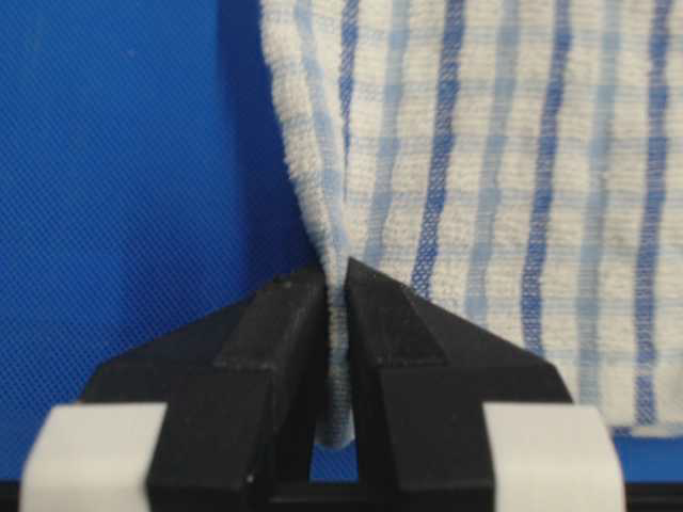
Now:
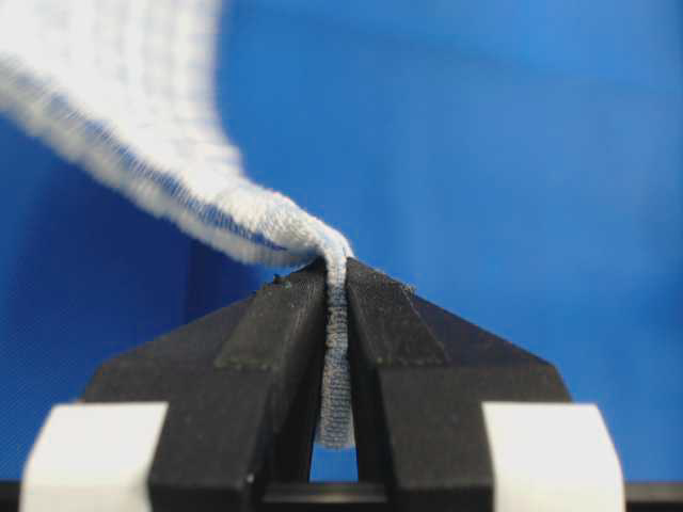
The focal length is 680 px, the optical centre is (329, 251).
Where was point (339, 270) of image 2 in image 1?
moved
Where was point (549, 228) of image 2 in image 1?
out of view
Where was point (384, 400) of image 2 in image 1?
on the gripper
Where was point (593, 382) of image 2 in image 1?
out of view
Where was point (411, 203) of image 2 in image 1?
out of view
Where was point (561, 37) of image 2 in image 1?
out of view
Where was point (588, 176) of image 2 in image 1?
out of view
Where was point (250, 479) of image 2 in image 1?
on the gripper
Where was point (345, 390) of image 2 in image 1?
moved
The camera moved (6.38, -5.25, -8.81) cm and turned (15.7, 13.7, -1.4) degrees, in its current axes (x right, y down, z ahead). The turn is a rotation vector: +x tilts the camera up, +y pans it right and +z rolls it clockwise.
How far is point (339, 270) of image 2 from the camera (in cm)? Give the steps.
Match in image 1: it moved, so can't triangulate
Depth ~ 13.7 cm
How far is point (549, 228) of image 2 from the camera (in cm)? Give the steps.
Match in image 1: out of view, so can't triangulate
Depth ~ 34.4 cm
